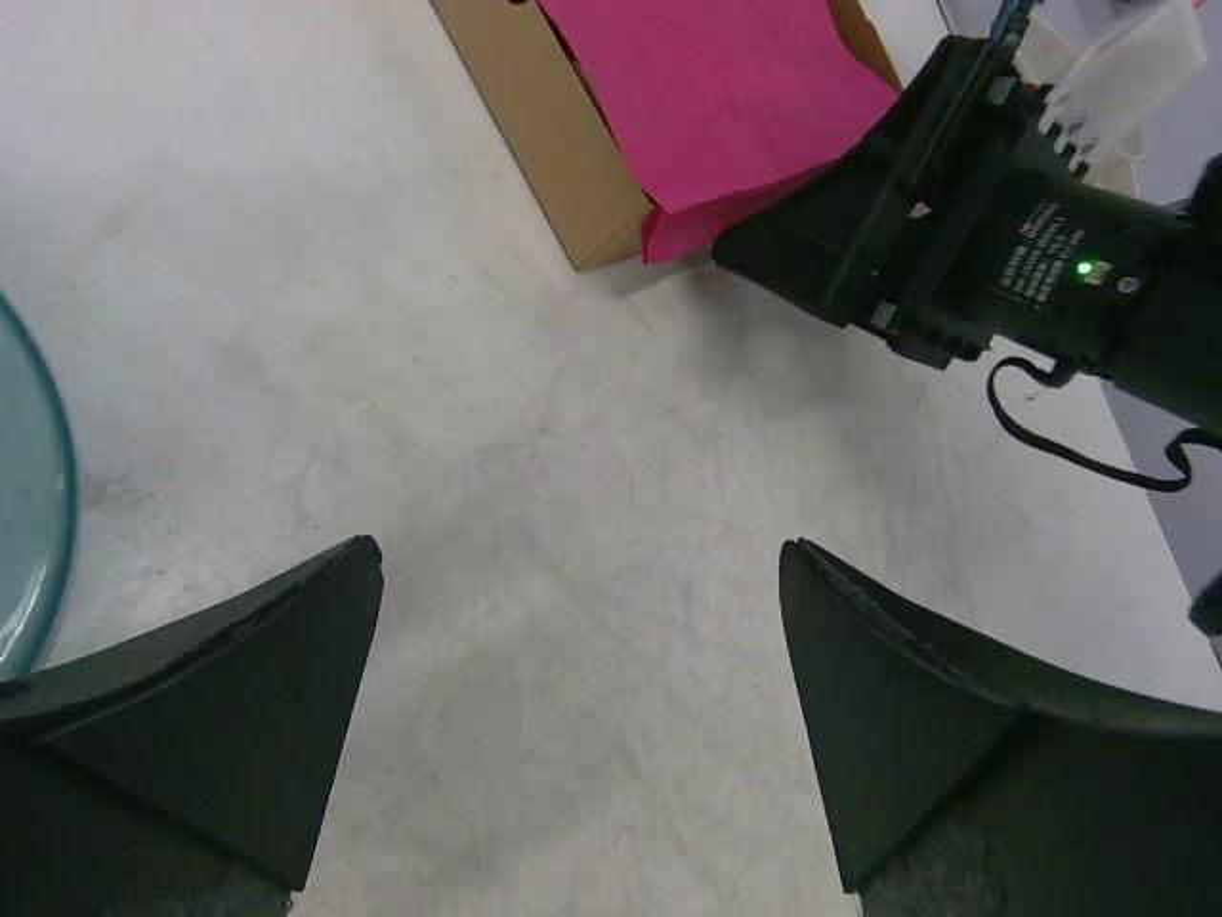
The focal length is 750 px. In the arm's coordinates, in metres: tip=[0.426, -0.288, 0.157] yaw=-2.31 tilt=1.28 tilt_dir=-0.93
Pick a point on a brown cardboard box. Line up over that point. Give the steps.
Brown cardboard box: pixel (548, 119)
Spot straight below the gripper: (392, 624)
Error right in the image: about 0.029 m
Error up in the image: about 0.195 m
Image right, in the arm's axes = (cos(yaw), sin(yaw)) = (cos(-2.31), sin(-2.31)) = (-0.674, -0.739)
Image up, in the arm's axes = (-sin(yaw), cos(yaw)) = (0.739, -0.674)
Move = error right * image right + error up * image up = 0.029 * (-0.674, -0.739) + 0.195 * (0.739, -0.674) = (0.125, -0.153) m
Goal = tip + move = (0.426, -0.288) + (0.125, -0.153) = (0.551, -0.441) m
Distance to move = sqrt(0.125^2 + (-0.153)^2) = 0.198 m
Lined up to begin with (within 0.02 m)? 0.198 >= 0.02, so no
